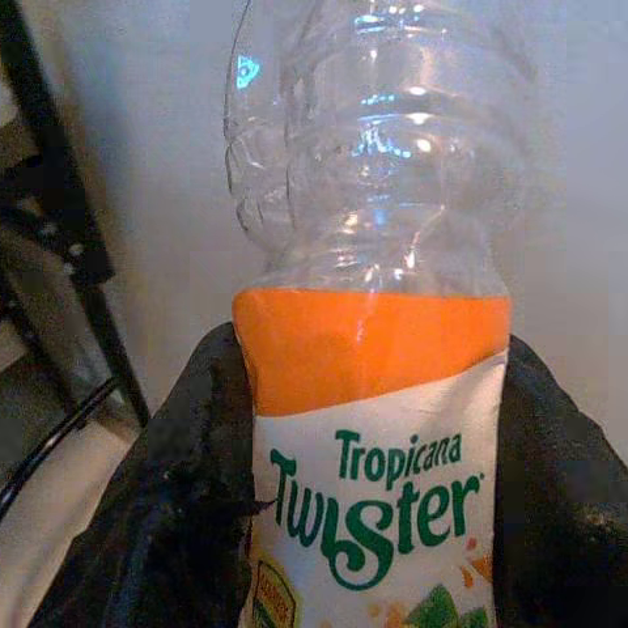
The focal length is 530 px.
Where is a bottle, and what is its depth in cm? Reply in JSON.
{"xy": [351, 411], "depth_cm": 6.3}
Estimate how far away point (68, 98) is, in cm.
46.4
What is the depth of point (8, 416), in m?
0.886
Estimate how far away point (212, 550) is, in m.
0.062
